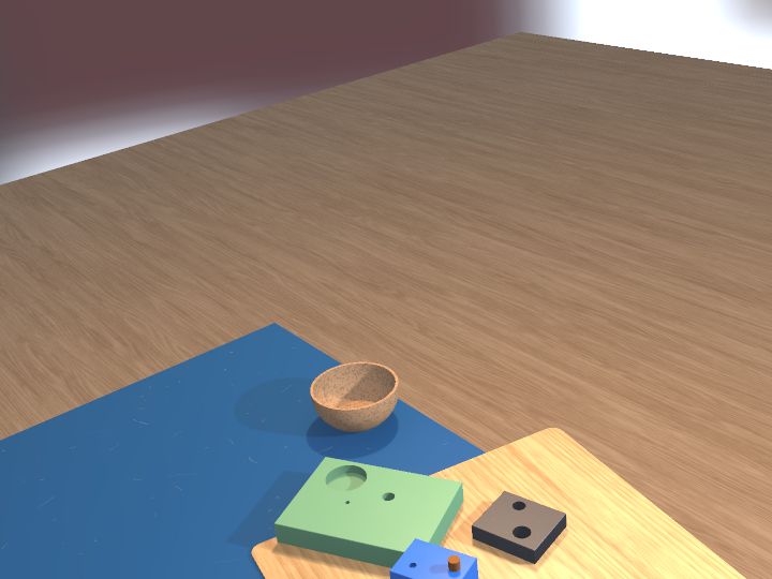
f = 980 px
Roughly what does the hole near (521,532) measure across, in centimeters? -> 1.8
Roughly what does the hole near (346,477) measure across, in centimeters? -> 4.5
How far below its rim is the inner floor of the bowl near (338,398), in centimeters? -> 4.3
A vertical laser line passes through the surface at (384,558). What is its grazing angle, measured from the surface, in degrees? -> 0
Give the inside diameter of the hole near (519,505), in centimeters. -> 1.4
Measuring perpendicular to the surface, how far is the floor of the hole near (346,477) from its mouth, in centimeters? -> 1.1
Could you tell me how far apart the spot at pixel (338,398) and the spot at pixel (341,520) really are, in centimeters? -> 24.8
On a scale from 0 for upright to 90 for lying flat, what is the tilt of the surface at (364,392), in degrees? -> 40
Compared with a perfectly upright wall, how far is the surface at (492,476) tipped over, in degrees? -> 90
